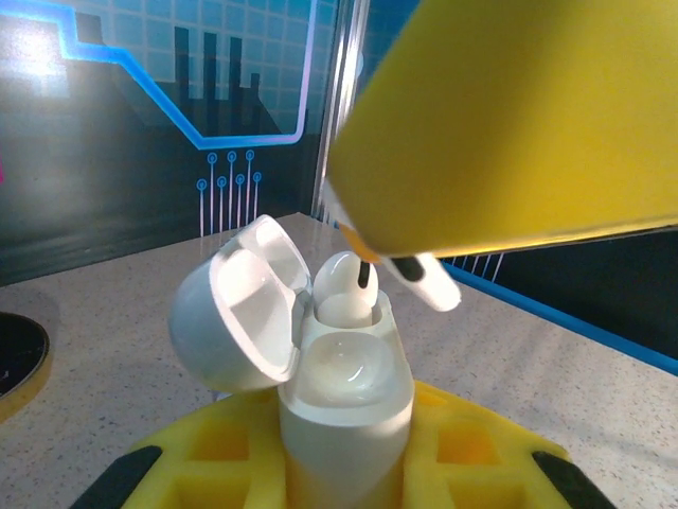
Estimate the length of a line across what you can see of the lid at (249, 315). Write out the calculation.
True size ≈ 2.1 cm
Endpoints: (204, 263), (295, 368)
Apparent size = sqrt((295 - 204)^2 + (368 - 263)^2) = 139 px
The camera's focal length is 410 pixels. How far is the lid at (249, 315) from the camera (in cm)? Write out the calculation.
Distance = focal length * true size / apparent size = 410 * 2.1 / 139 = 6.2 cm
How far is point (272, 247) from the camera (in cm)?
9.4
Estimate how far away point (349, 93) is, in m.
0.752
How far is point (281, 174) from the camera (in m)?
0.752
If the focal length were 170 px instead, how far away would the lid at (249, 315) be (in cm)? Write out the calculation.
Distance = focal length * true size / apparent size = 170 * 2.1 / 139 = 2.6 cm
